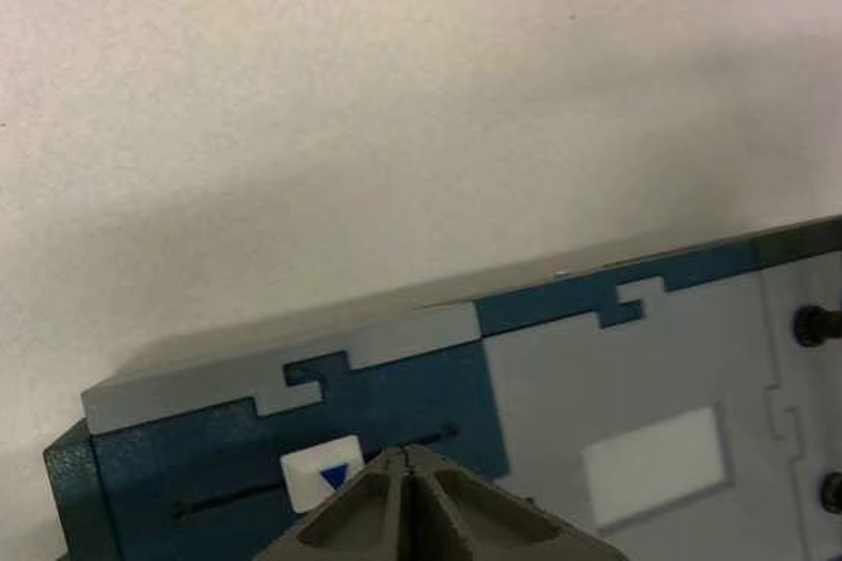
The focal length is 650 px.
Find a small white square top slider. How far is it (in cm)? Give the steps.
Position in the image: (323, 466)
Edges: (286, 486), (362, 462)
Span in the image = √((362 - 286)² + (486 - 462)²) = 80 px
Actual span ≈ 1.9 cm
Depth = focal length · actual span / span in the image = 650 · 1.9 / 80 = 15.4 cm
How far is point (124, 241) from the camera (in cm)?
22.6
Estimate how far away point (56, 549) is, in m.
0.22
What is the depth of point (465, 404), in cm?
17.0
